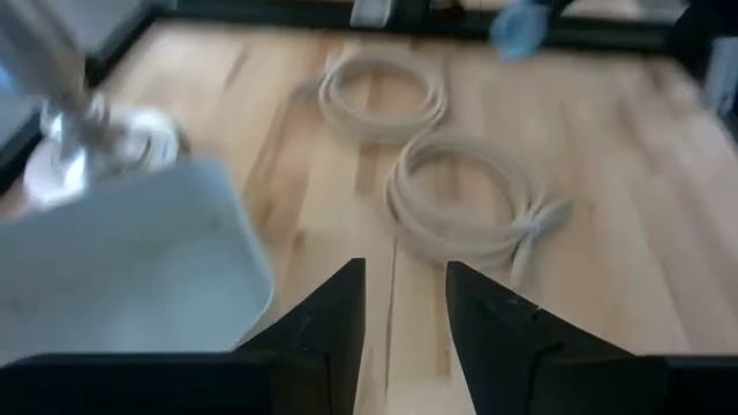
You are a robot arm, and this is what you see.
Input: How much distance separates the camera from the surface at column 21, row 225? (in metres) Digits only.
Output: 0.245
Input: How much distance separates the camera from the surface at column 241, row 30? (in metres) Digits only.
Output: 0.526
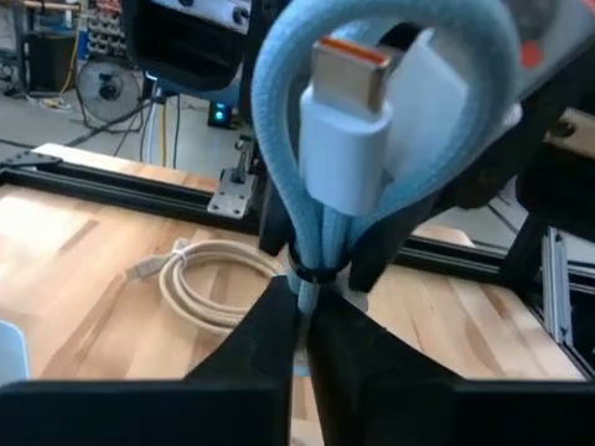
Input: How much distance separates the camera from the surface at column 166, row 179? (in metres) Digits only.
Output: 0.649
Input: How much distance separates the camera from the surface at column 74, row 179? (in metres) Digits only.
Output: 0.557
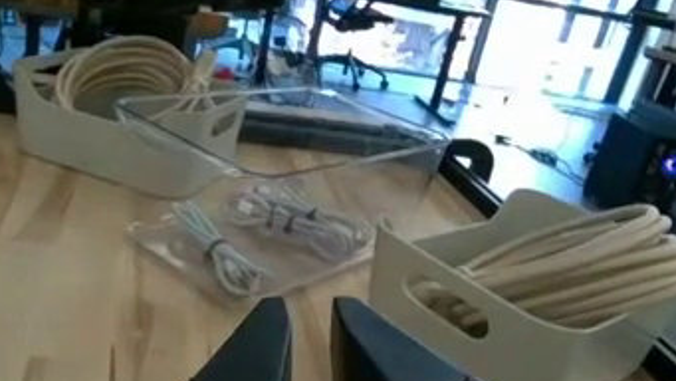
Input: How much distance separates the camera from the surface at column 389, row 0? (in metres) Digits only.
Output: 4.375
Input: How much distance separates the camera from the surface at column 341, row 38? (in metres) Digits only.
Output: 4.575
